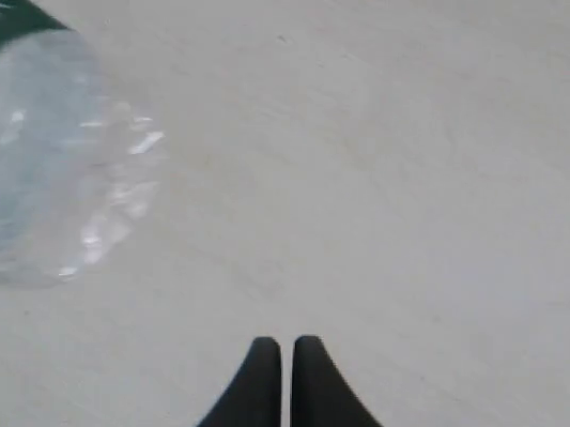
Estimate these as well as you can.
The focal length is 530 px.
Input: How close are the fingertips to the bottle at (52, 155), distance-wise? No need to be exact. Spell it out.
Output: two hundred forty-seven millimetres
